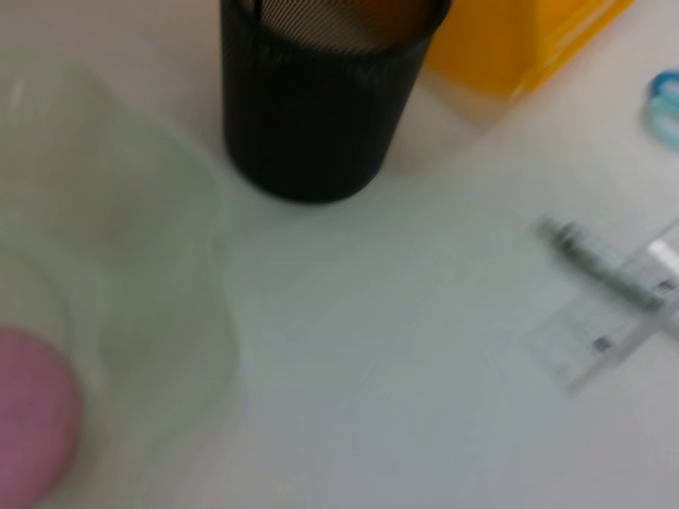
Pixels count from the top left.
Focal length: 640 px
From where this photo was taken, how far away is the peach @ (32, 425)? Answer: The depth of the peach @ (32, 425) is 9 in.
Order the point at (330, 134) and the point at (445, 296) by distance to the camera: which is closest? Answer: Of the point at (330, 134) and the point at (445, 296), the camera is closer to the point at (330, 134).
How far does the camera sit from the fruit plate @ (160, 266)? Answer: From the viewpoint of this photo, the fruit plate @ (160, 266) is 11 in away.
